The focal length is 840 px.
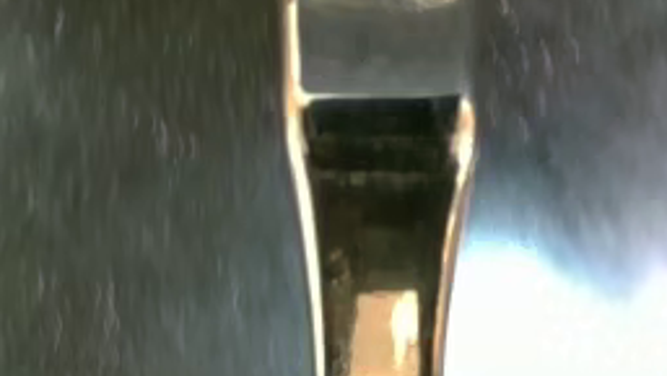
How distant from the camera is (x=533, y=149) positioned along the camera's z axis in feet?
0.66

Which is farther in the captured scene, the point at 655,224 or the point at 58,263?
the point at 58,263

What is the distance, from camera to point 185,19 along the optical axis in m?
0.21

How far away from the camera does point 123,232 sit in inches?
8.61

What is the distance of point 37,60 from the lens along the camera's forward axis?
0.703 feet

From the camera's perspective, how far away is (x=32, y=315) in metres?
0.23

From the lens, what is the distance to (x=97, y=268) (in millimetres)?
222

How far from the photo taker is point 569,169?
0.20 meters

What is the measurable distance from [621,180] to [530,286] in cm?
3.4

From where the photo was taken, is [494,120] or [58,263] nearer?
[494,120]

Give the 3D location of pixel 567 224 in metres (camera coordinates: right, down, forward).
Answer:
(0.056, 0.009, 0.201)

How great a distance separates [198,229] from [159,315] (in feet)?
0.09

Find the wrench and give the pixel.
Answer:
(377, 92)

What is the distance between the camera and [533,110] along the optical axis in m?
0.20

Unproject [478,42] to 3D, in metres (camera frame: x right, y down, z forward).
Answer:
(0.034, -0.034, 0.197)

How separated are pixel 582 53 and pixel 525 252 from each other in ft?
0.16
